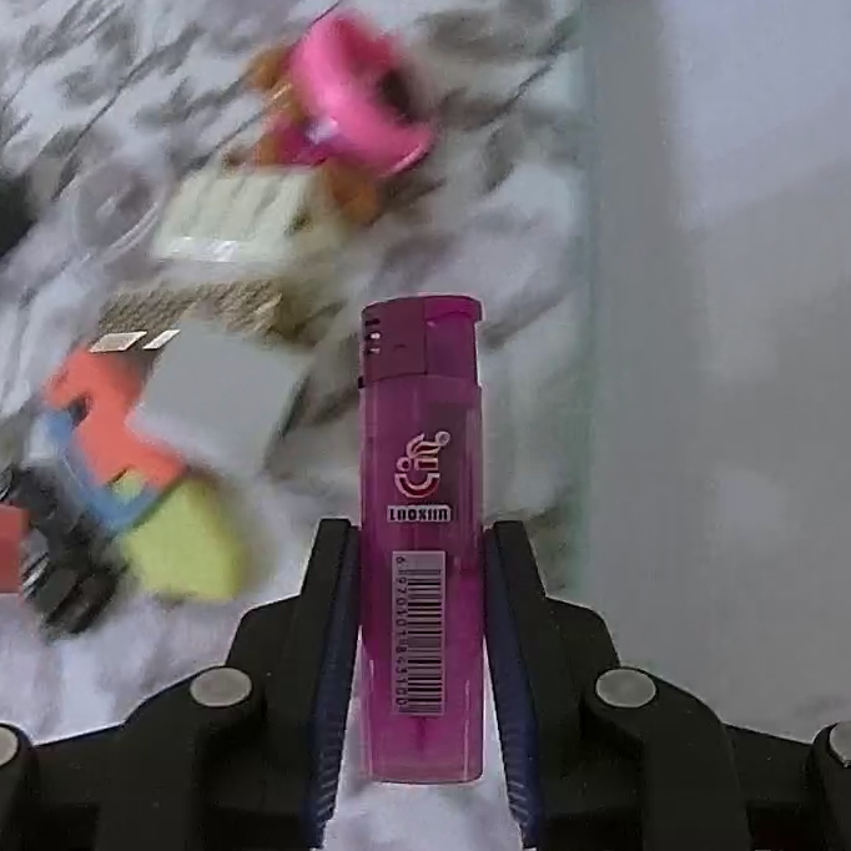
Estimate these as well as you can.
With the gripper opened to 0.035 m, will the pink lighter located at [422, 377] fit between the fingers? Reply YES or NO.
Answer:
YES
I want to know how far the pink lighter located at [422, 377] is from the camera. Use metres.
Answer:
0.123
